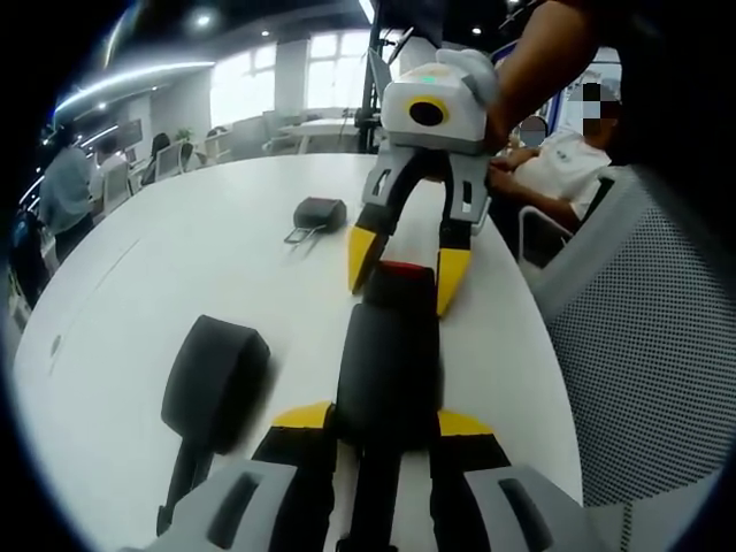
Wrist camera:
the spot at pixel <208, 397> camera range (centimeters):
9.3
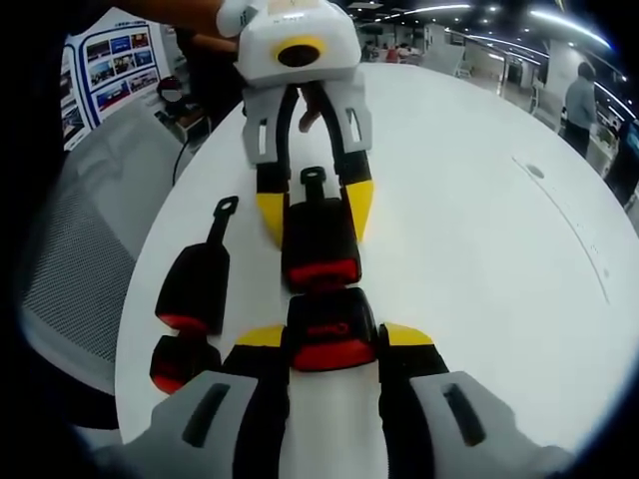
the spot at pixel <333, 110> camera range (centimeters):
13.2
